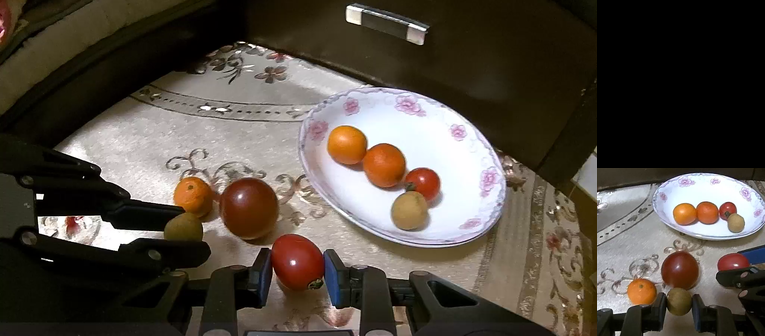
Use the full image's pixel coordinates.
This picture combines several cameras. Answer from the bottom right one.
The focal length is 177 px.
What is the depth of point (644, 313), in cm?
10.3
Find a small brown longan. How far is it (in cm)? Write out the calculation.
Position in the image: (679, 301)
Endpoints: (679, 288), (679, 316)
Apparent size = 316 - 288 = 28 px
True size ≈ 2.3 cm
Distance from the camera = focal length * true size / apparent size = 177 * 2.3 / 28 = 14.5 cm
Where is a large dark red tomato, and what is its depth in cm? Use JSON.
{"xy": [679, 270], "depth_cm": 17.8}
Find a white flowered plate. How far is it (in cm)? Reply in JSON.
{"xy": [754, 203], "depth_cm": 27.5}
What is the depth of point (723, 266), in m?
0.177
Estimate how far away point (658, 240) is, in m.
0.250
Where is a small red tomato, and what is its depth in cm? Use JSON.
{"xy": [728, 210], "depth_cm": 25.2}
